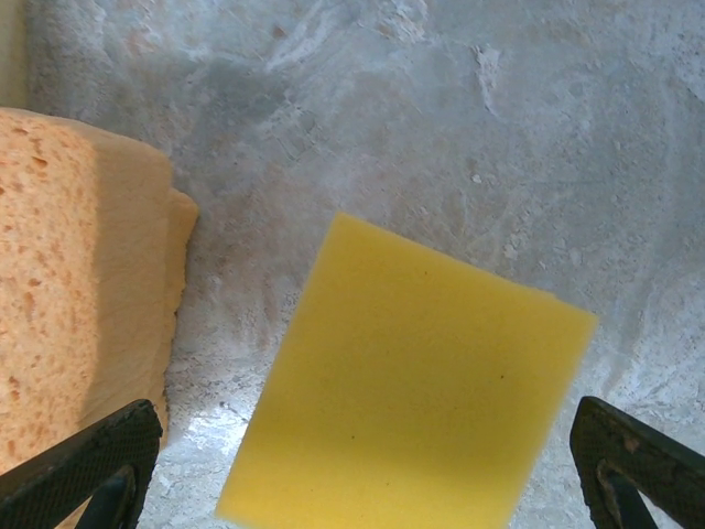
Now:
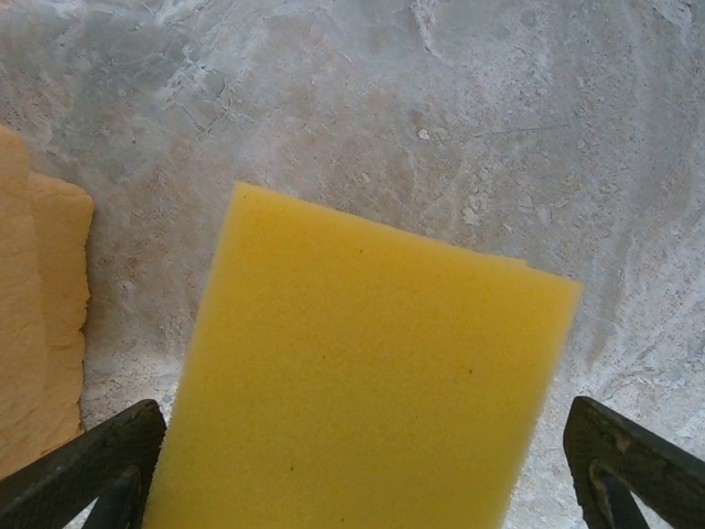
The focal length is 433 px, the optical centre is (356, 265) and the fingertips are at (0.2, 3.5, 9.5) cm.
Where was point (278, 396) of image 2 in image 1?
[352, 376]
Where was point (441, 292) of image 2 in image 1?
[485, 311]
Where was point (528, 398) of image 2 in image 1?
[545, 406]
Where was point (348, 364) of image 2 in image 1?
[406, 359]
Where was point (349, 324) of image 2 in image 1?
[412, 328]
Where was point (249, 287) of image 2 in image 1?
[339, 291]
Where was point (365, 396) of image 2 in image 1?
[419, 384]
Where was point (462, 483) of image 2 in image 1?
[487, 462]
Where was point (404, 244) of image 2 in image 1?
[460, 271]
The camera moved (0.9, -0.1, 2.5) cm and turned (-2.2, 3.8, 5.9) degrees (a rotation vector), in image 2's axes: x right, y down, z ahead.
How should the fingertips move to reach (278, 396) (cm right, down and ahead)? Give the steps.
In image 1: (352, 376)
Lens distortion: small
Without the rotation = (352, 376) rotated by (2.2, -3.8, -5.9) degrees = (334, 360)
Shift in x = 334 - 278 = 56 px
Pixels from centre = 334 - 356 = -22 px
Depth = (focal length * move right - pixels from centre * move ahead) / shift = (433 * 0.9 - (-22) * 2.5) / 56 = (389.7 - (-55)) / 56 = 444.7 / 56 = 7.9 cm
Right of the camera = (x - centre x) * depth / focal length = (278 - 356) * 7.9 / 433 = -1.4 cm
Down from the camera = (y - centre y) * depth / focal length = (396 - 265) * 7.9 / 433 = 2.4 cm
From the fingertips = (right, down, depth) - fingertips = (-1.4, 2.4, 7.9) - (0.2, 3.5, 9.5) = (-1.6, -1.1, -1.6) cm
Would the fingertips close on that exact spot? maybe
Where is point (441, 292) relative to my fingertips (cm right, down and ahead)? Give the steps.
In image 1: (485, 311)
Lens distortion: small, but the point shifts too little to triangulate reliably
Estimated depth: about 7.8 cm
Right of the camera = (x - centre x) * depth / focal length = (441 - 356) * 7.8 / 433 = 1.5 cm
Down from the camera = (y - centre y) * depth / focal length = (292 - 265) * 7.8 / 433 = 0.5 cm
From the fingertips = (right, down, depth) - fingertips = (1.5, 0.5, 7.8) - (0.2, 3.5, 9.5) = (1.3, -3.0, -1.7) cm
Would the fingertips close on that exact spot? no
